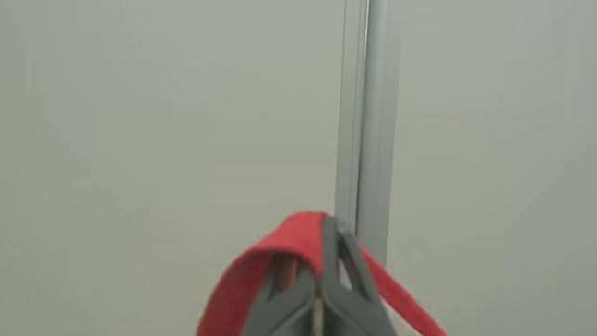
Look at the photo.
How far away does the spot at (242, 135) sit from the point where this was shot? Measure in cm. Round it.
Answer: 45 cm
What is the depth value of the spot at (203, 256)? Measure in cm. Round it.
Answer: 43 cm
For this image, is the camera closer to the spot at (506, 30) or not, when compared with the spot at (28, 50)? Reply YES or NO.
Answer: NO
